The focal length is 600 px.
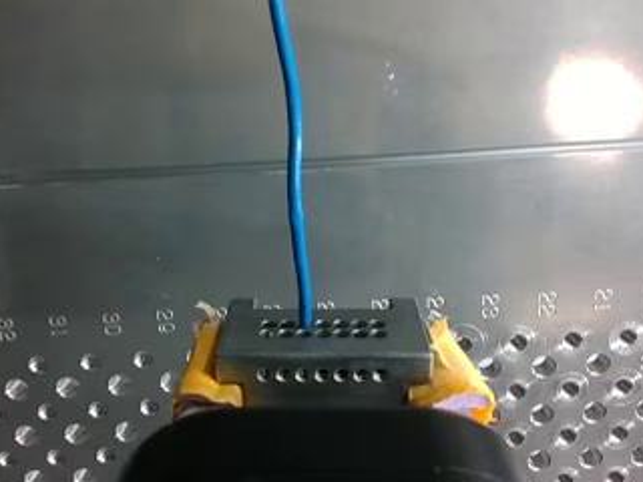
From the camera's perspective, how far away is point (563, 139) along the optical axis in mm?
207

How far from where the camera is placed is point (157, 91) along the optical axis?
204 mm

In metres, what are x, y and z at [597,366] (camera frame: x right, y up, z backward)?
(0.103, -0.047, -0.227)

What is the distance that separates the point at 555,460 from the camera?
237 millimetres

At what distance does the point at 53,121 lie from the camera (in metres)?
0.206

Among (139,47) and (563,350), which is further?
(563,350)

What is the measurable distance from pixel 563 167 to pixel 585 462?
117 mm

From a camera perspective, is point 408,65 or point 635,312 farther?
point 635,312

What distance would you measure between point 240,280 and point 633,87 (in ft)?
0.487

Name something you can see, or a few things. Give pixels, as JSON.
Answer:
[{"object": "grey block", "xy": [326, 340]}]

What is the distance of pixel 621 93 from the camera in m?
0.203

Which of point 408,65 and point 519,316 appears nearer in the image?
point 408,65

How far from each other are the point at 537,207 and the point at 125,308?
15.3 centimetres

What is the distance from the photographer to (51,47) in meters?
0.201

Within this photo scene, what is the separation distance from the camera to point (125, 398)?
9.11 inches

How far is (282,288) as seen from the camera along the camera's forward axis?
0.220 metres

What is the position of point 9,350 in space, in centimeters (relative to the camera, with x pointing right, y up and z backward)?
(-11.8, -4.1, -22.7)

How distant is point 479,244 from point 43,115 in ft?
0.515
